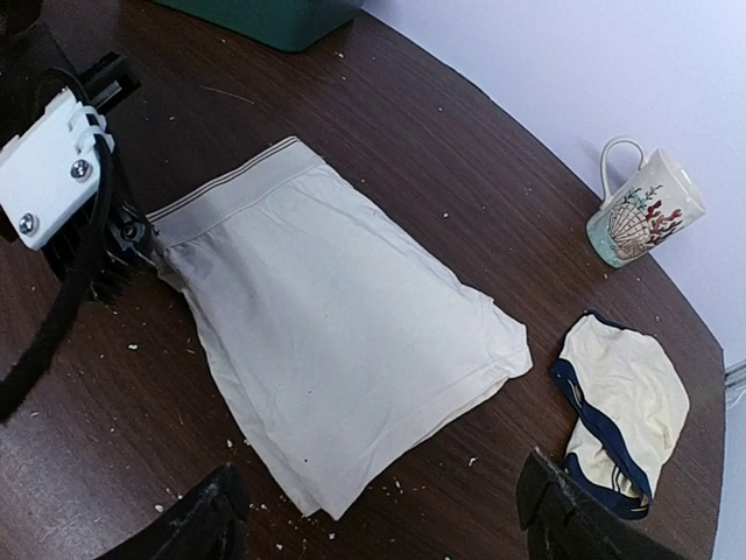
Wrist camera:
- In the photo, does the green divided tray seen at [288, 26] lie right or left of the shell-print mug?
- left
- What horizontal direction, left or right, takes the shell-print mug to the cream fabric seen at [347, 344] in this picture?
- left
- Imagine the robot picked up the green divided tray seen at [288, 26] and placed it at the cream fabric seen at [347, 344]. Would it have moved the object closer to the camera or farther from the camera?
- closer
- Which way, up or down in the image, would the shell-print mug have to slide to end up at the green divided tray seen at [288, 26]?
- up
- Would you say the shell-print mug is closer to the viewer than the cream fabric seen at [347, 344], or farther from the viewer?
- farther
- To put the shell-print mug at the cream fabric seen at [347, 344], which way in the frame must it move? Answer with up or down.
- down
